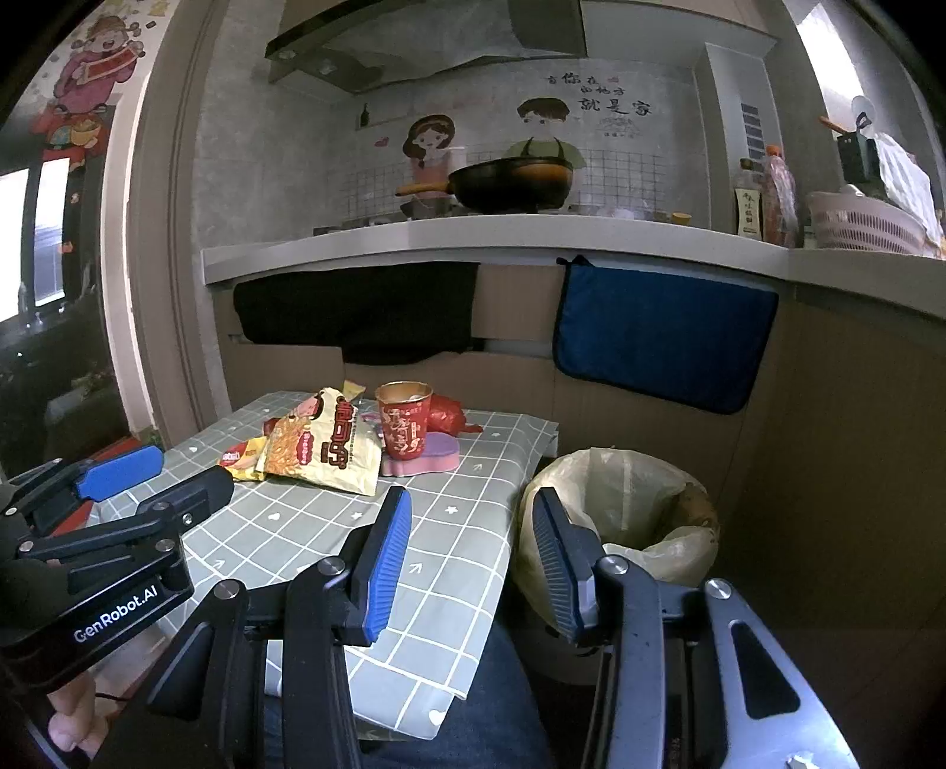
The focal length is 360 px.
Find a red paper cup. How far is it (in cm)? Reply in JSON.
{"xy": [399, 430], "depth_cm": 43.2}
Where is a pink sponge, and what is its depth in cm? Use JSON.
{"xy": [441, 449], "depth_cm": 48.0}
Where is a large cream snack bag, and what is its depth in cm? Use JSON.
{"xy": [320, 444], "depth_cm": 44.3}
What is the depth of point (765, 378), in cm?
47.4
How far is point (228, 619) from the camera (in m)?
0.056
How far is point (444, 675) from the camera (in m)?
0.211
